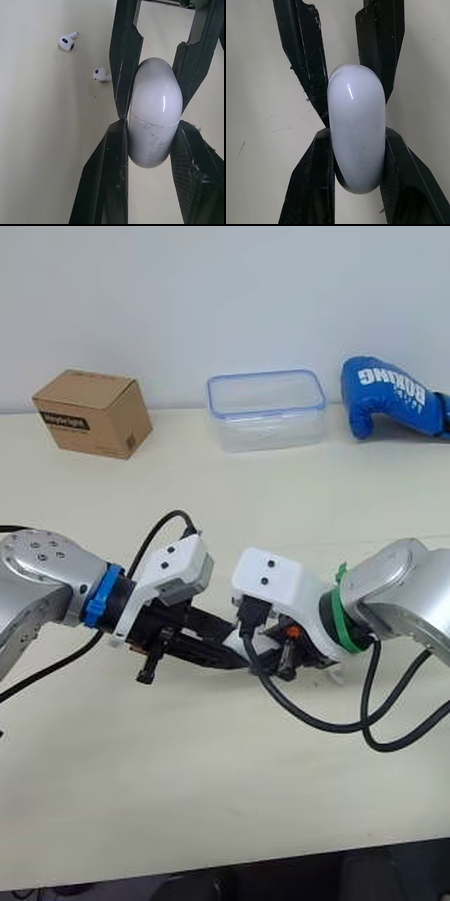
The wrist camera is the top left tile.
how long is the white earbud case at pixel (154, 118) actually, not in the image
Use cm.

5.0 centimeters.

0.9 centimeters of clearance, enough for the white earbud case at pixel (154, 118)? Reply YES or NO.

NO

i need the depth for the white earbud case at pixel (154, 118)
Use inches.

Maybe 2.7 inches.

